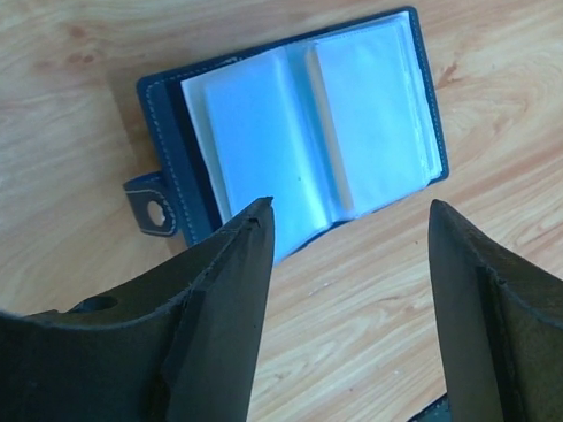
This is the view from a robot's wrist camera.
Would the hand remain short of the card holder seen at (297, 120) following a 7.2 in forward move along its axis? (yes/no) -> no
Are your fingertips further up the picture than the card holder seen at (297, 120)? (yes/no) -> no
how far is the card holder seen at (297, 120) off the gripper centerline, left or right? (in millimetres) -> 27 mm to the left
